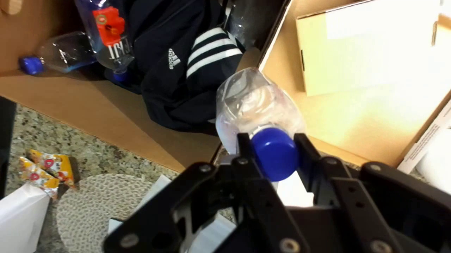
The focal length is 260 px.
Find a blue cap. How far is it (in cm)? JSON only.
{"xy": [275, 147], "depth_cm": 14.9}
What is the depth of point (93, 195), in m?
0.608
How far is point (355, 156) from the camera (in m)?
0.609
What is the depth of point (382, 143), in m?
0.601
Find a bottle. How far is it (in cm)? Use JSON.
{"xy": [65, 53], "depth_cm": 47.5}
